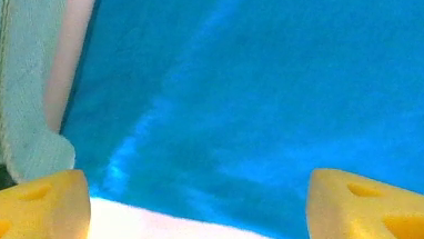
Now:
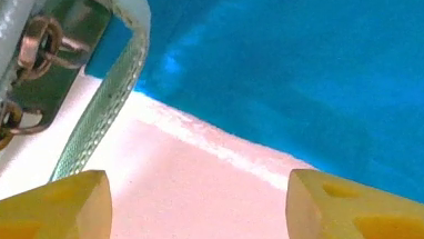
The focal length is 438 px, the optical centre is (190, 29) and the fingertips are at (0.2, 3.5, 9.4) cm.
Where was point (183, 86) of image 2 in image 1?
[130, 188]
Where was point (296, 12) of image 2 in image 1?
[208, 111]
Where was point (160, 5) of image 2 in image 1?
[95, 129]
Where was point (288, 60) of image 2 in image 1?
[212, 150]
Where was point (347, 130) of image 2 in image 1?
[279, 198]
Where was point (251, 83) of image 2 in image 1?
[186, 175]
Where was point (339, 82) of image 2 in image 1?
[260, 160]
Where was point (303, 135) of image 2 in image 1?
[241, 208]
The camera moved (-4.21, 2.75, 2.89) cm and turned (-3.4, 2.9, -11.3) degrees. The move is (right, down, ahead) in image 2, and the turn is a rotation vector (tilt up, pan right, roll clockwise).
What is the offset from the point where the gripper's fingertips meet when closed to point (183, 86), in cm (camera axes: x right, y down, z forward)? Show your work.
Same point in image 1: (130, 188)
Lens distortion: small
Corrected for the turn = (130, 188) rotated by (3.4, -2.9, 11.3) degrees = (81, 144)
Disparity in x = 81 − 183 = -102 px
Pixels from centre = 81 − 190 = -109 px
Depth = (focal length × move right − pixels from centre × move ahead) / disparity = (438 × (-4.21) − (-109) × 2.89) / (-102) = (-1843.98 − (-315.01)) / (-102) = -1528.97 / (-102) = 15.0 cm
Right of the camera = (x − centre x) × depth / focal length = (183 − 190) × 15.0 / 438 = -0.2 cm
Down from the camera = (y − centre y) × depth / focal length = (86 − 29) × 15.0 / 438 = 2.0 cm
Offset = (right, down, depth) − fingertips = (-0.2, 2.0, 15.0) − (0.2, 3.5, 9.4) = (-0.4, -1.5, 5.6) cm
Between the fingers? no
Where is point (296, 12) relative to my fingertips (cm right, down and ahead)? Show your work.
Same point in image 1: (208, 111)
Lens distortion: small
Corrected for the turn = (208, 111) rotated by (3.4, -2.9, 11.3) degrees = (172, 84)
Disparity in x = 172 − 296 = -124 px
Pixels from centre = 172 − 190 = -18 px
Depth = (focal length × move right − pixels from centre × move ahead) / disparity = (438 × (-4.21) − (-18) × 2.89) / (-124) = (-1843.98 − (-52.02)) / (-124) = -1791.96 / (-124) = 14.5 cm
Right of the camera = (x − centre x) × depth / focal length = (296 − 190) × 14.5 / 438 = 3.5 cm
Down from the camera = (y − centre y) × depth / focal length = (12 − 29) × 14.5 / 438 = -0.6 cm
Offset = (right, down, depth) − fingertips = (3.5, -0.6, 14.5) − (0.2, 3.5, 9.4) = (3.3, -4.1, 5.1) cm
Between the fingers? no
